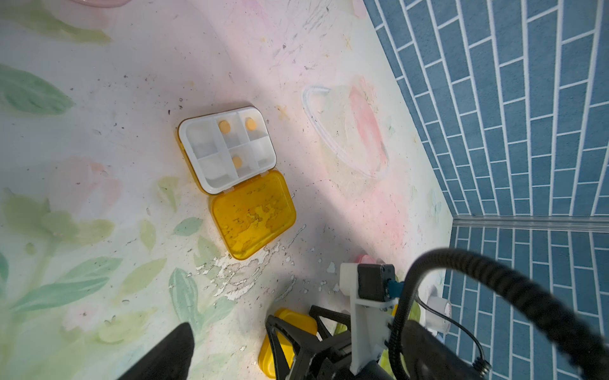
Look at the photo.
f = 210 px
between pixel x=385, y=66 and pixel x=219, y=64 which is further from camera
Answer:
pixel x=385, y=66
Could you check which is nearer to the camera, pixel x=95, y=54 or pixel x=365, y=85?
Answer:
pixel x=95, y=54
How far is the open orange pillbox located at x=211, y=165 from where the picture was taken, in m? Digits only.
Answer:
0.206
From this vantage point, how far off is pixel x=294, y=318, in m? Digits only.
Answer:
0.278
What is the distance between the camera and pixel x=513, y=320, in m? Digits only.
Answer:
0.655
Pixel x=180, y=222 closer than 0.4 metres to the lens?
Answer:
yes
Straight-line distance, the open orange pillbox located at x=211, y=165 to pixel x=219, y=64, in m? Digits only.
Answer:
0.105
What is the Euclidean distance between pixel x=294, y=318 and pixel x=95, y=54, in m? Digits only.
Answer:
0.311
